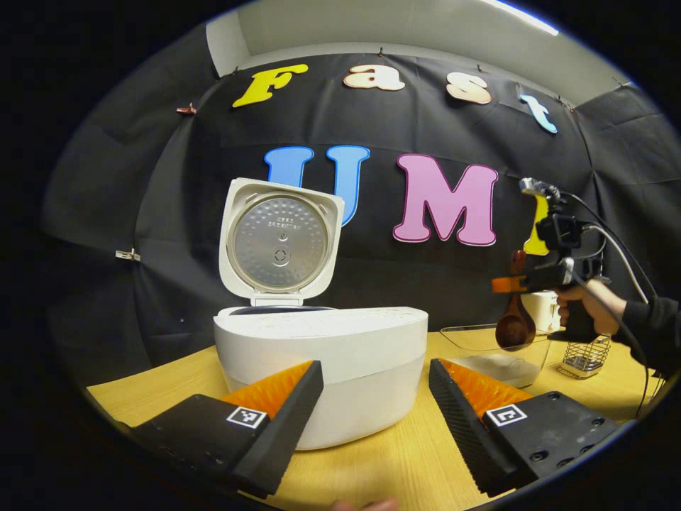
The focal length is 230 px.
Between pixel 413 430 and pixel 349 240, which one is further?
pixel 349 240

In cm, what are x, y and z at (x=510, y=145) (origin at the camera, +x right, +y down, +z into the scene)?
(55.4, -44.2, 52.6)

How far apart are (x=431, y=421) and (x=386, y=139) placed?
77.5 cm

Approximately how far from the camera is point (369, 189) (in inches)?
24.76

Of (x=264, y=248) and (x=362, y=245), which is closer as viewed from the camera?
(x=264, y=248)

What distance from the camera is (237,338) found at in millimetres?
139

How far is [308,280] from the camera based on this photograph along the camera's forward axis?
45.9cm

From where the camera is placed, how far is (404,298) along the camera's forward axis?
0.683 metres

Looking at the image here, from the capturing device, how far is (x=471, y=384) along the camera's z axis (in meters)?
0.088

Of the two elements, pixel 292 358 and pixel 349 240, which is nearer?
pixel 292 358

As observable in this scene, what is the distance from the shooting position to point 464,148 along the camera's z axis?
1.921ft

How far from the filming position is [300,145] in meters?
0.626

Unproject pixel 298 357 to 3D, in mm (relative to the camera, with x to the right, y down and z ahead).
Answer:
(-32, 80, 144)

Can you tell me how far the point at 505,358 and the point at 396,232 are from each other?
470 mm

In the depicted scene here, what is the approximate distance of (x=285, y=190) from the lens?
0.407 m

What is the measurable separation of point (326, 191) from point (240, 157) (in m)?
0.337

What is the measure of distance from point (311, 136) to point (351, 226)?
353 millimetres
